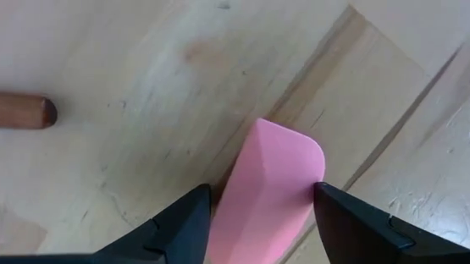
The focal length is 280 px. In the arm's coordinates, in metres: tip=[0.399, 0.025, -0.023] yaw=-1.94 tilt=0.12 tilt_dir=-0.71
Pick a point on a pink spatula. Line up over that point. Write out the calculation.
Pink spatula: pixel (264, 203)
Spot straight below the gripper: (268, 197)
Gap right in the image ≈ -0.003 m
Gap up in the image ≈ 0.006 m, ignoring height (the point only appears below the landing spot because of the viewpoint)
Image right, in the arm's axes = (cos(yaw), sin(yaw)) = (cos(-1.94), sin(-1.94)) = (-0.361, -0.933)
Image up, in the arm's axes = (-sin(yaw), cos(yaw)) = (0.933, -0.361)
Move = gap right × image right + gap up × image up = -0.003 × (-0.361, -0.933) + 0.006 × (0.933, -0.361) = (0.007, 0.001) m
New position = tip + move = (0.399, 0.025) + (0.007, 0.001) = (0.406, 0.026) m
Length of the move = √(0.007² + 0.001²) = 0.007 m
Lined up before the move (within 0.02 m)? 0.007 < 0.02, so yes
